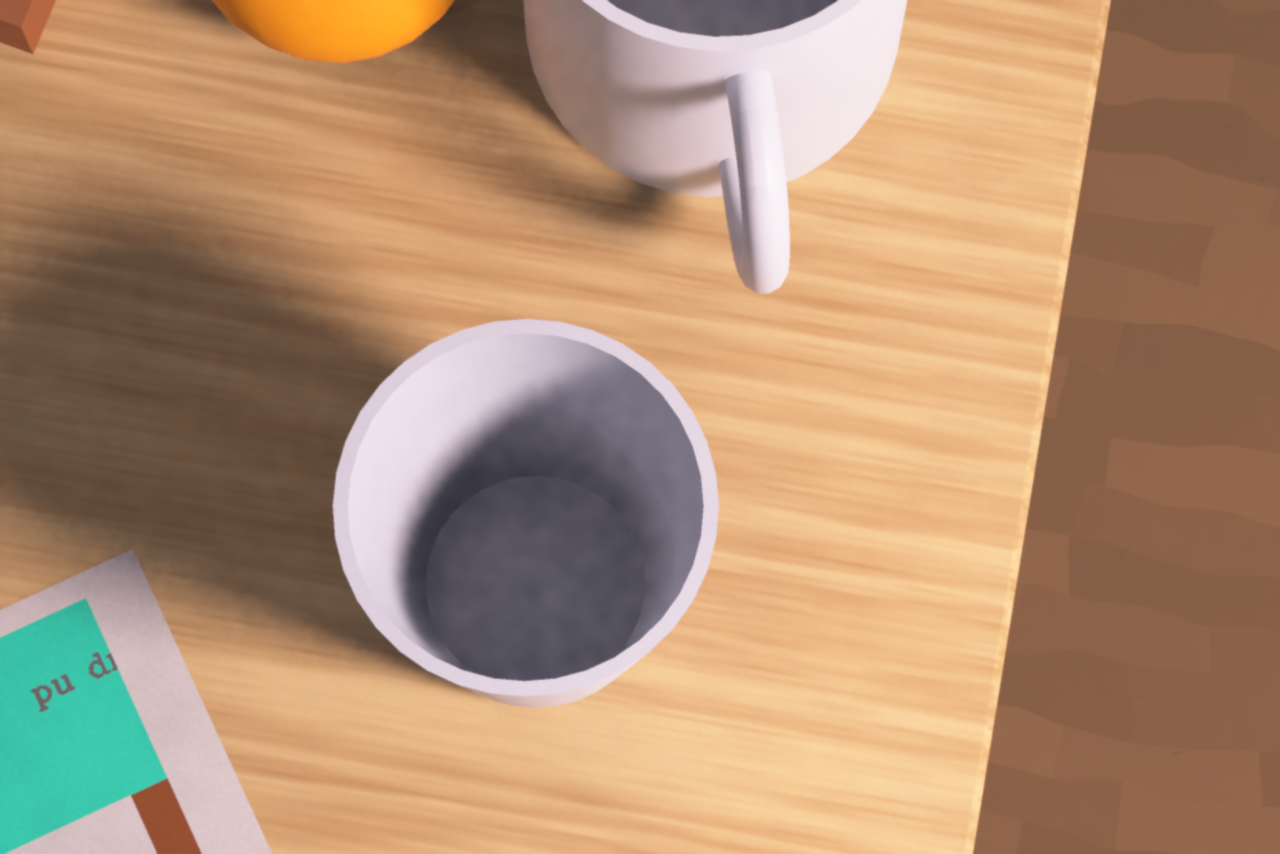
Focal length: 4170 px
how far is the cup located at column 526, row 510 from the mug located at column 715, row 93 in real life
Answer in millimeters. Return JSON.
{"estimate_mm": 111}

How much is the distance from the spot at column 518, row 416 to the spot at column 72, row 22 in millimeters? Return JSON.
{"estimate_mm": 151}

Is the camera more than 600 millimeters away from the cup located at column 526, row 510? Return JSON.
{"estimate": true}

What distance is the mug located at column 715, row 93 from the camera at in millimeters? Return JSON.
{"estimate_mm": 871}

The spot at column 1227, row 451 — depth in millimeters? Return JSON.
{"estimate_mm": 1714}

